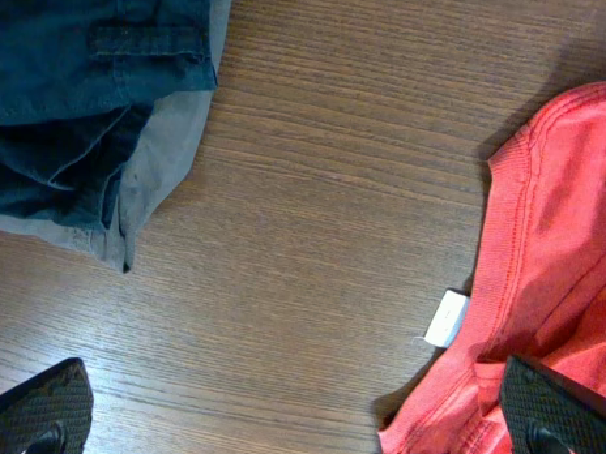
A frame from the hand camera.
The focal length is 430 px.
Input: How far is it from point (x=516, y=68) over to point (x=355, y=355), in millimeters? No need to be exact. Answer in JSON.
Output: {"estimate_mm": 173}
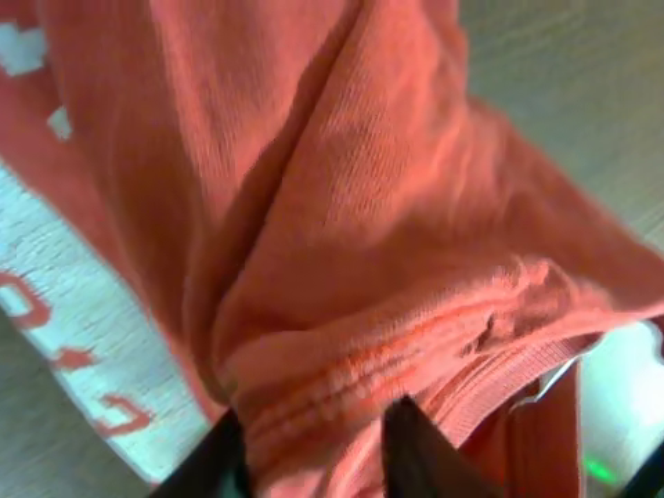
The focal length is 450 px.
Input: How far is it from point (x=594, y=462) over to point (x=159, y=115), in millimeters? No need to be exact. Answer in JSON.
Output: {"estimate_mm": 468}
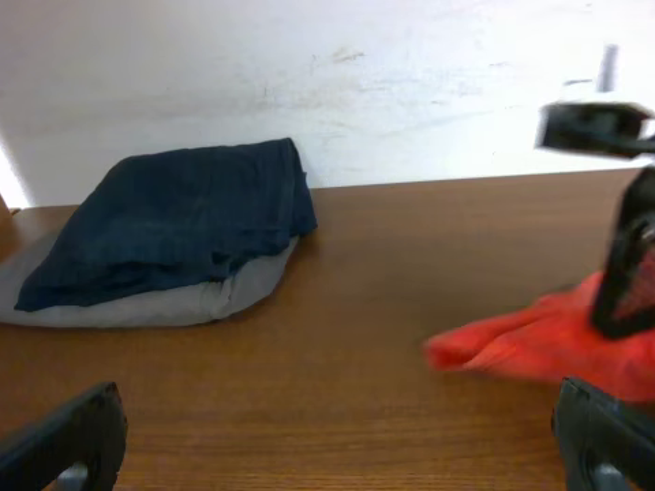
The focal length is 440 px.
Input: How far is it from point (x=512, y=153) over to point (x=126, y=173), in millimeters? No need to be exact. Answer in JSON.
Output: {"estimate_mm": 495}
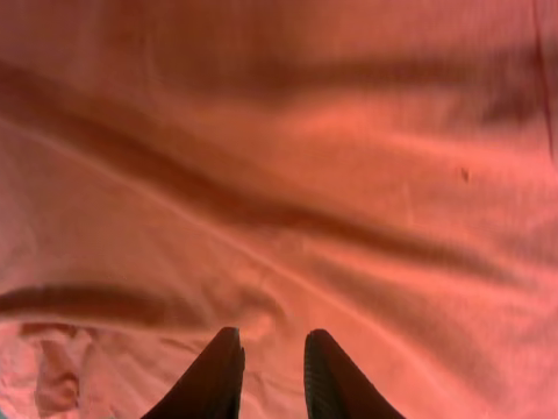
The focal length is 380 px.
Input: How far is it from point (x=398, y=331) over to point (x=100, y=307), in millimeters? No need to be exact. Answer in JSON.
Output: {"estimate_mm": 218}
